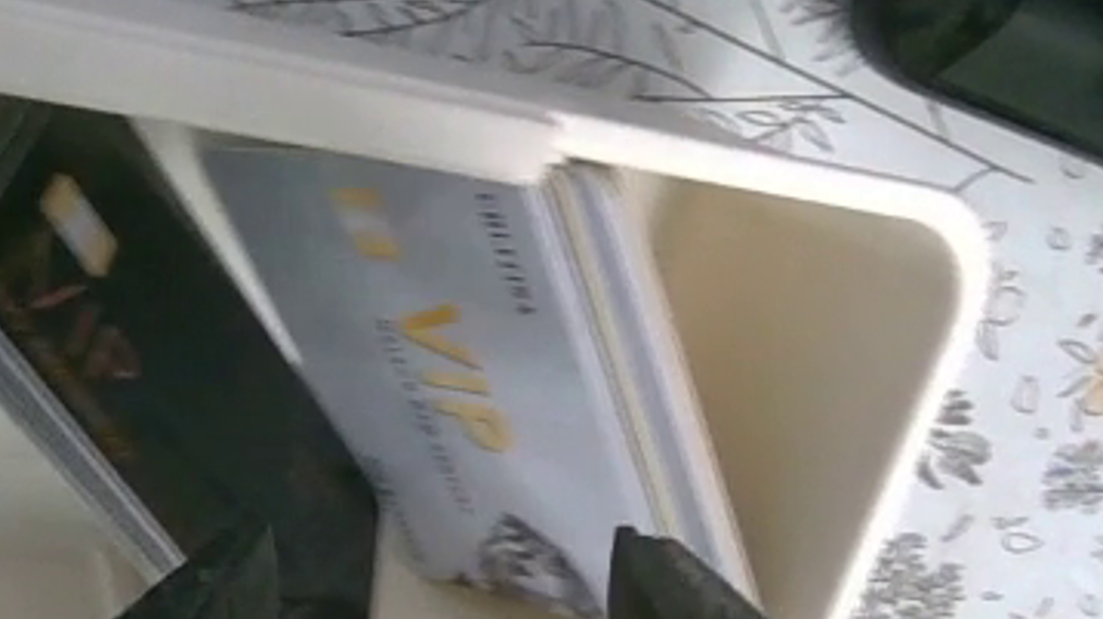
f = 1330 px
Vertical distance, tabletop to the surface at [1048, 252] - 0.0 cm
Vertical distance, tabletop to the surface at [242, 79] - 6.3 cm
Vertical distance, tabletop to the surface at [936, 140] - 0.0 cm
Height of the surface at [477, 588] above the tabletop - 1.5 cm
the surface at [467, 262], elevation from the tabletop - 4.1 cm
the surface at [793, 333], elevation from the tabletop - 3.7 cm
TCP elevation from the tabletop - 6.7 cm
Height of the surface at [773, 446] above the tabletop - 4.2 cm
